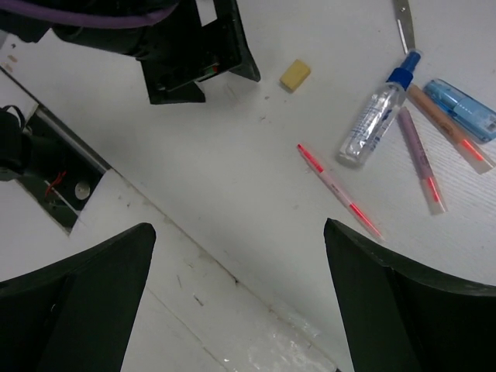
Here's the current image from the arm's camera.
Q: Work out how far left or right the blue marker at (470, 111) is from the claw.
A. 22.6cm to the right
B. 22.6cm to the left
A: A
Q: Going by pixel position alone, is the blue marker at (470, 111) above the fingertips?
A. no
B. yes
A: B
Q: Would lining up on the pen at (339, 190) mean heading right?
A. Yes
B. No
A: A
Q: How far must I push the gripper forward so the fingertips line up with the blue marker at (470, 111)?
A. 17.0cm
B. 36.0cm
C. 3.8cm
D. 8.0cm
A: A
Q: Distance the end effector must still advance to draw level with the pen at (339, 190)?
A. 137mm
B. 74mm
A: A
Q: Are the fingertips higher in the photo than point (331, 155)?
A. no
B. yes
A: A
